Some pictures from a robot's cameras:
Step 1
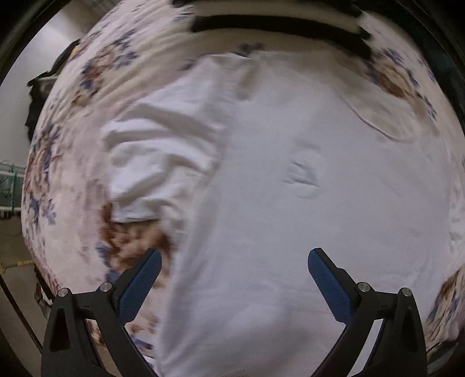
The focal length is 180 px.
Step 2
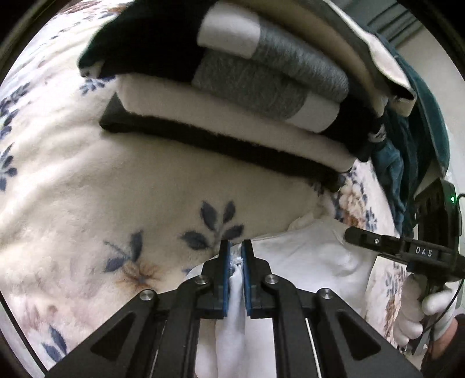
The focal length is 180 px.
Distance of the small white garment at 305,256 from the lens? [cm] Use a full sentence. The estimated depth of the small white garment at 305,256 from the camera is 16.3 cm.
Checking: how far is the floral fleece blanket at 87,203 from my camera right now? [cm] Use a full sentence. In this image, the depth of the floral fleece blanket at 87,203 is roughly 9.7 cm.
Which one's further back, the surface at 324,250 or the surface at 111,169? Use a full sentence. Between the surface at 324,250 and the surface at 111,169, the greater distance from the camera belongs to the surface at 324,250.
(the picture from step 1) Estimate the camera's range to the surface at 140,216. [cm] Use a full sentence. The surface at 140,216 lies at roughly 19.4 cm from the camera.
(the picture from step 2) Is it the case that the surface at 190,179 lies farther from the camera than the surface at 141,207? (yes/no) yes
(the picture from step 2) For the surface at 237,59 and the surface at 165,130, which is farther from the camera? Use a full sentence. Of the surface at 237,59 and the surface at 165,130, the one sitting further away is the surface at 165,130.
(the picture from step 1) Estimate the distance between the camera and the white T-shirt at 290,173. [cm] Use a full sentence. The image puts the white T-shirt at 290,173 at a depth of 17.8 cm.
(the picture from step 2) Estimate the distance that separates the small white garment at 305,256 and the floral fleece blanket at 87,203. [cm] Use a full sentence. The vector from the small white garment at 305,256 to the floral fleece blanket at 87,203 has a length of 19.9 cm.
